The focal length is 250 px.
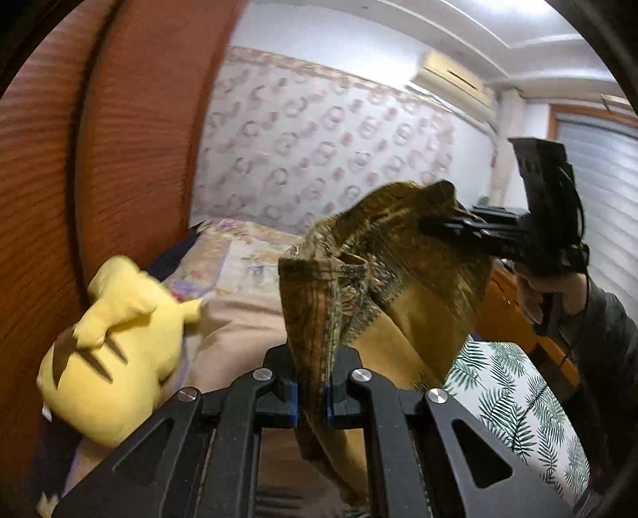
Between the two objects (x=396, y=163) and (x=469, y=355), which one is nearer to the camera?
(x=469, y=355)

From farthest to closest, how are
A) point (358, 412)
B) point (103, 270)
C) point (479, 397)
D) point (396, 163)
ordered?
point (396, 163), point (103, 270), point (479, 397), point (358, 412)

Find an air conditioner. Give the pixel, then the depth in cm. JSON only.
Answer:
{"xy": [451, 80], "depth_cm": 137.5}

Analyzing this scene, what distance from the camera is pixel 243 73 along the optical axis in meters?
1.469

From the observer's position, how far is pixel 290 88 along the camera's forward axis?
157.1 centimetres

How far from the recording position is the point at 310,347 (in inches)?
3.10

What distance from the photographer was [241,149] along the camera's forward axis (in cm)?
176.9

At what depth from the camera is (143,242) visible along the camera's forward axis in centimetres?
71.7

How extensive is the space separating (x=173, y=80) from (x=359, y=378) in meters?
0.929

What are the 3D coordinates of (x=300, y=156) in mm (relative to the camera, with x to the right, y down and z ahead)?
(-97, -897, 1840)

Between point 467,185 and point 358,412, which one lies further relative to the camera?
point 467,185

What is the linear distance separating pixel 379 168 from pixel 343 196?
397 millimetres

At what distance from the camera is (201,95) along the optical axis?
2.574 feet

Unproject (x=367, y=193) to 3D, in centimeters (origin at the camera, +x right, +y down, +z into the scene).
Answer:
(47.0, -64.2, 201.1)

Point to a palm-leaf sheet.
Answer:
[518, 407]

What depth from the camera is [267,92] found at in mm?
1573

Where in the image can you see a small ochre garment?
(383, 271)

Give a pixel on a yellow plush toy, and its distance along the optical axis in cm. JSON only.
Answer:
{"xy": [112, 359], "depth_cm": 28.1}

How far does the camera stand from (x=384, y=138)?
1808mm

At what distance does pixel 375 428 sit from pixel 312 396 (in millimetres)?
33

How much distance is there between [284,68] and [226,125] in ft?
2.197
